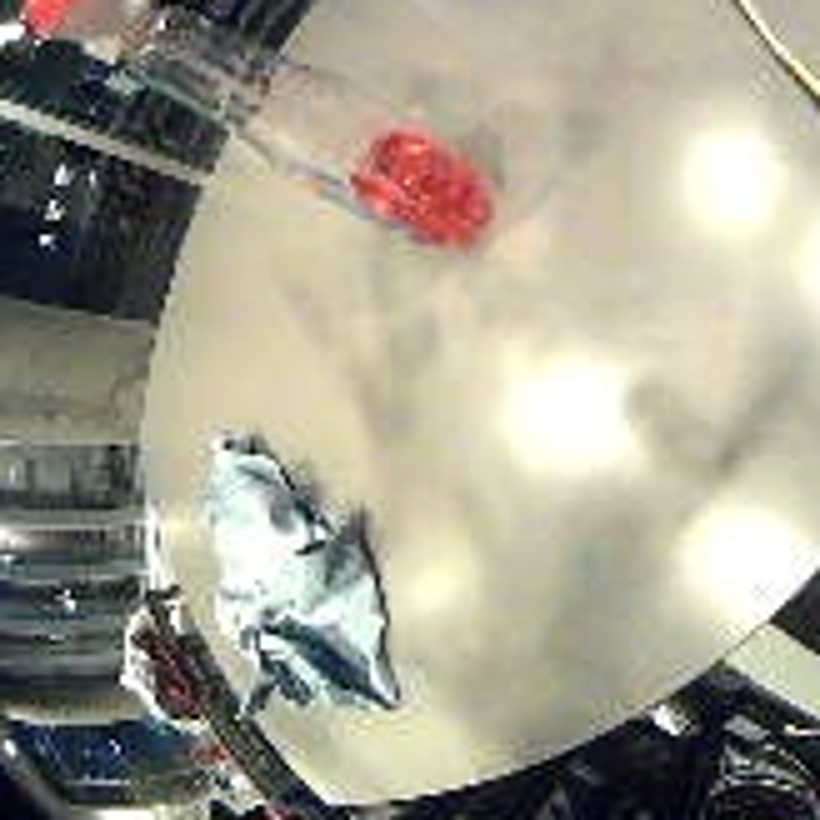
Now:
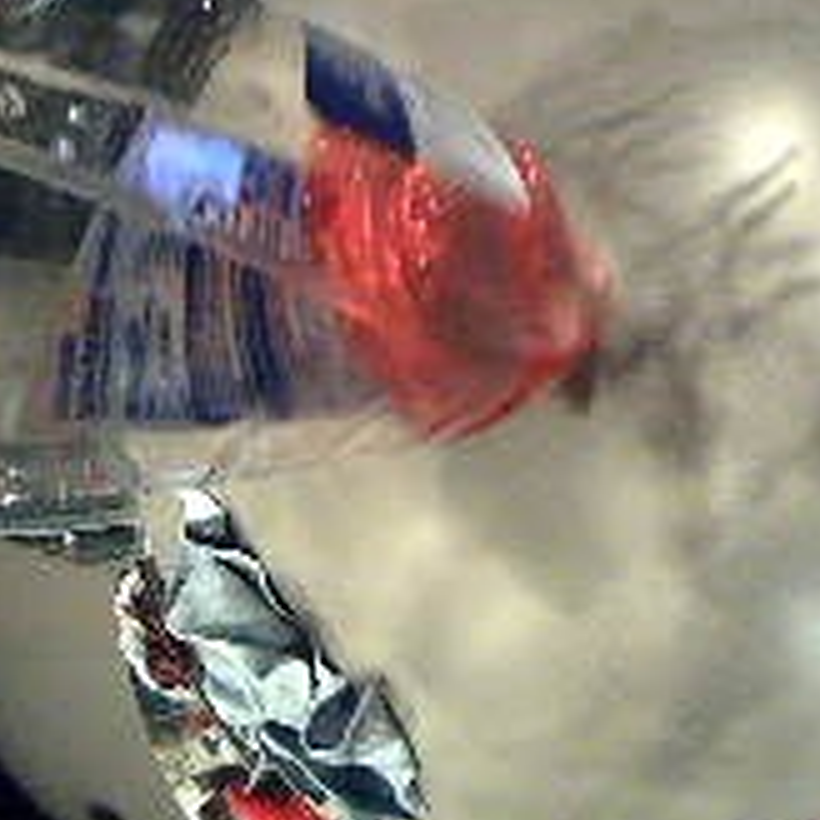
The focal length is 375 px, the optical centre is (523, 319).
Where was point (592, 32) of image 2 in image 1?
[461, 106]
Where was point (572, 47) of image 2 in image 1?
[452, 115]
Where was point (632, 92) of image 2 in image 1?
[474, 132]
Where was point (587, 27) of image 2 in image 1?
[459, 103]
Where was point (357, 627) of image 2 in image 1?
[343, 465]
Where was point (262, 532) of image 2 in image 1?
[282, 434]
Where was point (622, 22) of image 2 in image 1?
[474, 98]
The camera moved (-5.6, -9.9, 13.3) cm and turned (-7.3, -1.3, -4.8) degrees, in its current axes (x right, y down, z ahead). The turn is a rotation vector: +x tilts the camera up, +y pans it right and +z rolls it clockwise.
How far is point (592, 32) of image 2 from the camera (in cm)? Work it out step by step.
In image 1: (461, 106)
Lens distortion: too large to triangulate
Depth by eye ≈ 12.3 cm
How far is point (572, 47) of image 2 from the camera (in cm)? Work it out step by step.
In image 1: (452, 115)
Lens distortion: too large to triangulate
Depth by eye ≈ 12.7 cm
